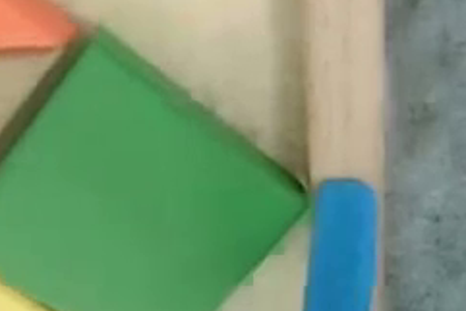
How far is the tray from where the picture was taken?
10.6 centimetres

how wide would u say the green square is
3.5 centimetres

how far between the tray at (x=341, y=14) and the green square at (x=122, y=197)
3.7 centimetres

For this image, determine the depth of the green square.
11.5 centimetres

